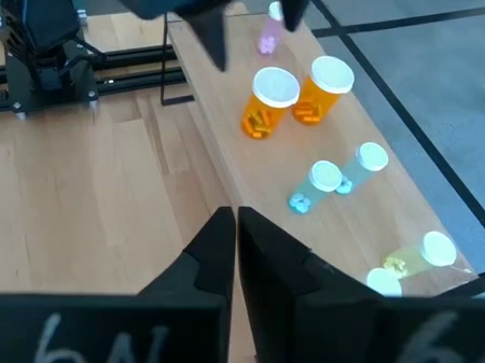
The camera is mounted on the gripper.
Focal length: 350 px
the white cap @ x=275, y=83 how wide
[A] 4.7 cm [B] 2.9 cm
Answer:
A
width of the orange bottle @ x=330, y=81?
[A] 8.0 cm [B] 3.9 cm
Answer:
B
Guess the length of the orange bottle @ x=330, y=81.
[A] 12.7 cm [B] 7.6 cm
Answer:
B
